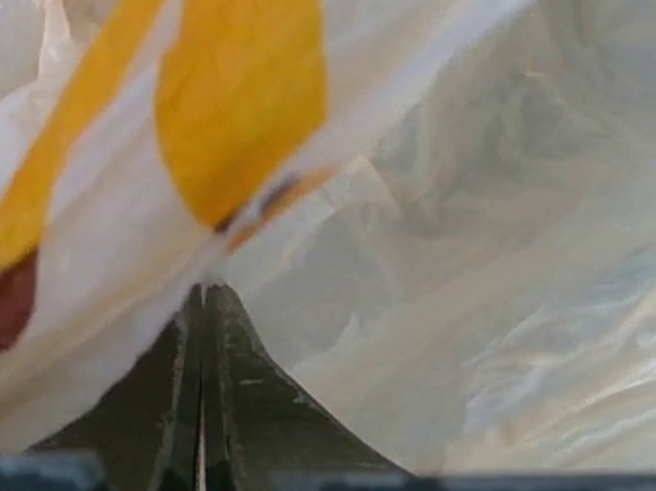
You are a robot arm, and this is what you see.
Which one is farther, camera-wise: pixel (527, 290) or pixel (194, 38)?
Pixel (527, 290).
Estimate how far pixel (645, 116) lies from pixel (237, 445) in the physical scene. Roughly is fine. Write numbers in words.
One hundred fifty-five millimetres.
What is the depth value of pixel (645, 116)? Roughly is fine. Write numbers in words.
Two hundred five millimetres.
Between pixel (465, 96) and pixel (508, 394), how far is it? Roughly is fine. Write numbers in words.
Seventy millimetres.
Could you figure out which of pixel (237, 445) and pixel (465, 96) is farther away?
Pixel (465, 96).
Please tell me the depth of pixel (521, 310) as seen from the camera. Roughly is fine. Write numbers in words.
Two hundred three millimetres.
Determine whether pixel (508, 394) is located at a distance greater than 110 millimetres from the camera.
Yep.
